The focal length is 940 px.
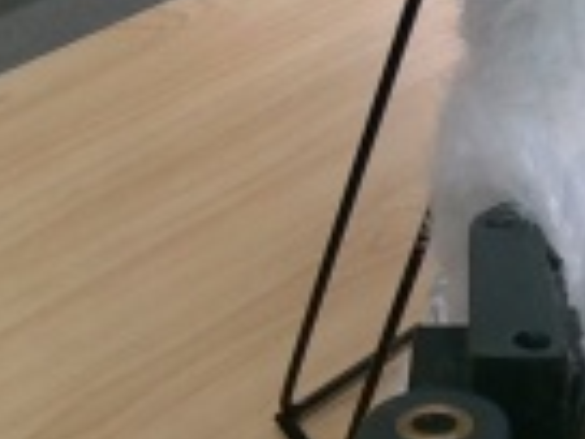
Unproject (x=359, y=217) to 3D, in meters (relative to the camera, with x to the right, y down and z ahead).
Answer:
(0.025, -0.001, 0.336)

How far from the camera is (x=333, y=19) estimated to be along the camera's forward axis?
0.42 meters

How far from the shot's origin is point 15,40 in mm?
1533

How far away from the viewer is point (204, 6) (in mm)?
443

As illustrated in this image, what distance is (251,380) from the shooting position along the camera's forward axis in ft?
0.98

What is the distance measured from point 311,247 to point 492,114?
23.5cm

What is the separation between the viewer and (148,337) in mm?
319

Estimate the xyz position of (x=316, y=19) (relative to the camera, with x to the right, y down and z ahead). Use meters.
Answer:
(0.012, -0.089, 0.421)

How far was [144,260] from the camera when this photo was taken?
13.50 inches

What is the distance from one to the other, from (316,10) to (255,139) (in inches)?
3.35

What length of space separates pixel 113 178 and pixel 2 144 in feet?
0.18

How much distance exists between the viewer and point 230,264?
333mm

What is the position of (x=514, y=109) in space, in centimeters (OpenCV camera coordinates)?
(2.4, -1.2, 9.7)

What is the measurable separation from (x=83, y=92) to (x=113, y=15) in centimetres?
116.7

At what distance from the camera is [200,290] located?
0.33m

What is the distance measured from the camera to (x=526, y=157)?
0.10 metres
